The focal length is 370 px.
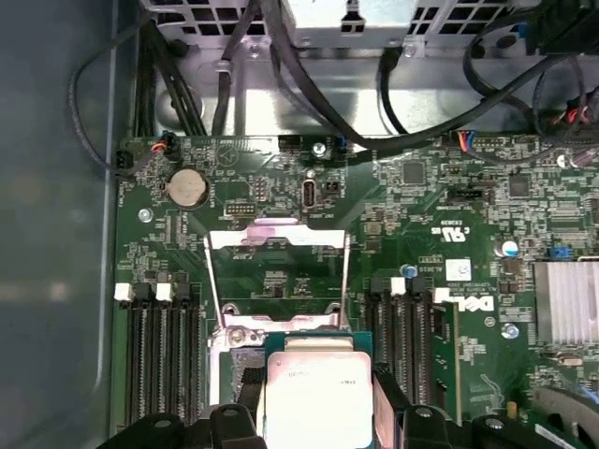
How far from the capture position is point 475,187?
20.3 cm

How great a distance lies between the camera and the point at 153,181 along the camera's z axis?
0.669 feet

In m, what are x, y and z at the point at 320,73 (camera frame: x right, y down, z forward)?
(0.014, -0.093, 0.223)

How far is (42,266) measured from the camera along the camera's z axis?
0.484 ft

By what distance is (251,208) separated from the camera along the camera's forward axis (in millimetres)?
202

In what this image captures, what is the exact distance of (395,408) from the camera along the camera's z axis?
11.5 cm

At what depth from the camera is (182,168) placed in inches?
7.81

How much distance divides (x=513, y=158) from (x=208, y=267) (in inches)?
6.99

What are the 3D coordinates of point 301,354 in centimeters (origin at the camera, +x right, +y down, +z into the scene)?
(0.2, 5.1, 15.0)

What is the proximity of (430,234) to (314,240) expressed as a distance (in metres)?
0.062

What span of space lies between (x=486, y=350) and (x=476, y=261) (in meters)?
0.047

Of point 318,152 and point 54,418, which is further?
point 318,152

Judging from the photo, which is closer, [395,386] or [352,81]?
[395,386]

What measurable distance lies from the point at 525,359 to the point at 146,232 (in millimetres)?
213

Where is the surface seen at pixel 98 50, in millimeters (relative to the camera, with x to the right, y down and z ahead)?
(-101, -90, 186)

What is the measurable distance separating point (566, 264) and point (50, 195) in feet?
0.808

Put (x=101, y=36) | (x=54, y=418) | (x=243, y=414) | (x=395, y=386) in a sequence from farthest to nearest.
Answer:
(x=101, y=36)
(x=54, y=418)
(x=395, y=386)
(x=243, y=414)

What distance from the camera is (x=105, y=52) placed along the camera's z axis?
7.23 inches

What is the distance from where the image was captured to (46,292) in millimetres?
149

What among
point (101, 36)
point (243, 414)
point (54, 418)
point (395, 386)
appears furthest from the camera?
point (101, 36)

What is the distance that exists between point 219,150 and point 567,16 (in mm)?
165

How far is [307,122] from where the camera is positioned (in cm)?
22.0

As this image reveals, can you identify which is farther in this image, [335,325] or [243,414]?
[335,325]
